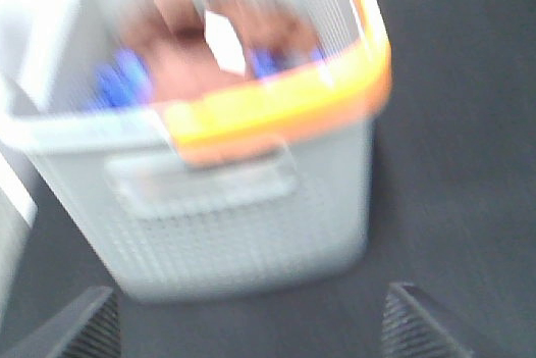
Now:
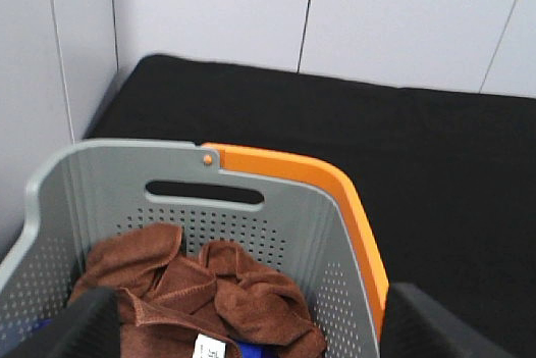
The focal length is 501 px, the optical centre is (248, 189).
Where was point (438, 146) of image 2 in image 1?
out of view
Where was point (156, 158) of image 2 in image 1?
out of view
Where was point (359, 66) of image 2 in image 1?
out of view
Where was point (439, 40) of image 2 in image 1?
out of view
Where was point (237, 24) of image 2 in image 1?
out of view
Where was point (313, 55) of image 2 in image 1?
out of view
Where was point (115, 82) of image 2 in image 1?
out of view
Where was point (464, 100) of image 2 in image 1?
out of view
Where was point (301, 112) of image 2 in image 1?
out of view
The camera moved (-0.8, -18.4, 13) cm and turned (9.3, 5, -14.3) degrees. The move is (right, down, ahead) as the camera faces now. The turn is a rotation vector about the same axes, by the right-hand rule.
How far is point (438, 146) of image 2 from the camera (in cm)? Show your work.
In image 1: out of view, so can't triangulate
Depth by eye ≈ 87.3 cm
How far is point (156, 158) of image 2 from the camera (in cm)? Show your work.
In image 1: out of view, so can't triangulate
Depth by eye ≈ 46.1 cm
